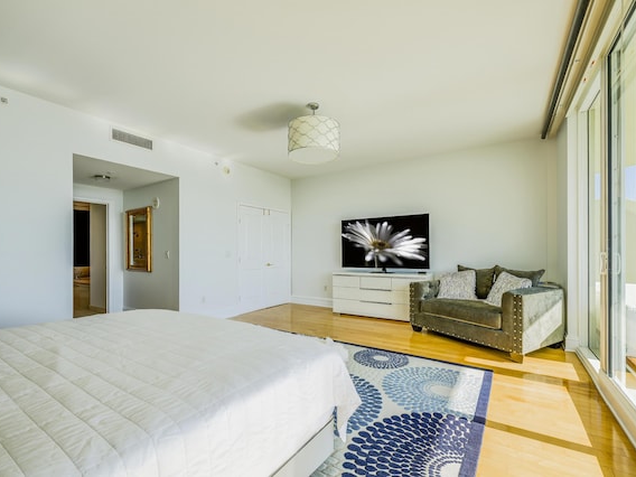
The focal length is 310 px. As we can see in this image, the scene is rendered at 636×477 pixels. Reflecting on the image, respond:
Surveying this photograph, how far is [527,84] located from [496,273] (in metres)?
2.24

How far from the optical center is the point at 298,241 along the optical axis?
252 inches

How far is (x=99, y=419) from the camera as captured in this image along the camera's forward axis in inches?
36.0

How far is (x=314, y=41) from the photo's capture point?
2.24m

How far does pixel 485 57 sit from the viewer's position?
2.40 metres

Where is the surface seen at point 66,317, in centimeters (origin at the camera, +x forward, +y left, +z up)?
(328, 265, -83)

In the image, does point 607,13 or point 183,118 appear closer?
point 607,13

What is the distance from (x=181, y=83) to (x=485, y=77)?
2.71m

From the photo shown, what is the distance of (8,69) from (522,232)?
5.79 metres

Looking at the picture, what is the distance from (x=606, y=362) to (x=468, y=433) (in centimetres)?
135

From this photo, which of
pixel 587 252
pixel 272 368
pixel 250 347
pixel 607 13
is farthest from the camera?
pixel 587 252

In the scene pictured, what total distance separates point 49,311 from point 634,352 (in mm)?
4890

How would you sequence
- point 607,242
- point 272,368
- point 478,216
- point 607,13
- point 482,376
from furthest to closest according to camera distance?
1. point 478,216
2. point 482,376
3. point 607,242
4. point 607,13
5. point 272,368

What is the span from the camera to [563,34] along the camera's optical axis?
214 centimetres

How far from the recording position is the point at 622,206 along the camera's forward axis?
2.09m

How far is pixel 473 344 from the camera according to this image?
11.6 feet

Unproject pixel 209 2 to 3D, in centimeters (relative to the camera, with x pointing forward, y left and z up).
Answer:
(190, 67, 145)

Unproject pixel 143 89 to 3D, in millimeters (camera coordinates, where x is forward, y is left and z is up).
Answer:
(2901, 1629, 1400)

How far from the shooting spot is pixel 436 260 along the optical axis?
4817mm

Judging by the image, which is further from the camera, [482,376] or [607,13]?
[482,376]

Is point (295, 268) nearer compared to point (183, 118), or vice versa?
point (183, 118)

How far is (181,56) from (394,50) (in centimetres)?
165

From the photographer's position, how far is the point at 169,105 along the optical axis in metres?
3.24
